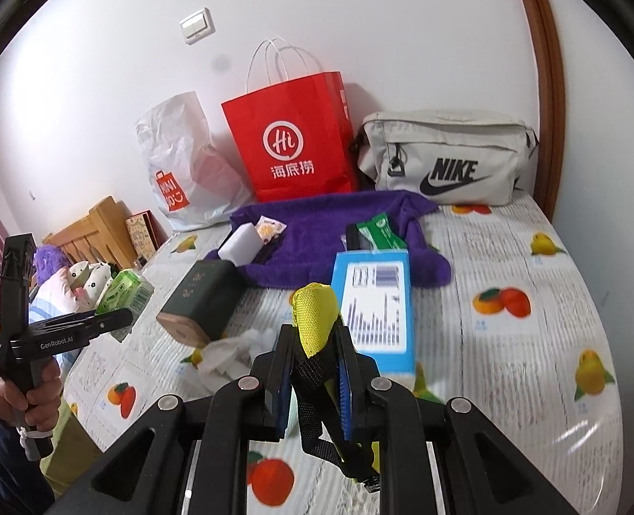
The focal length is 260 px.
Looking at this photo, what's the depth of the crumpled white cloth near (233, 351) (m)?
0.283m
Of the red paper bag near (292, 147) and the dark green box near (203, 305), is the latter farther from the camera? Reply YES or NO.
NO
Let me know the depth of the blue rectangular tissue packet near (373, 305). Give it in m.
0.253m
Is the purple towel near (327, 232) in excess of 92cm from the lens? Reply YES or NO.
NO
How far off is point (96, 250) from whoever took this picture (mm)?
1033mm
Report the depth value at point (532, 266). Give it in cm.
29.8cm
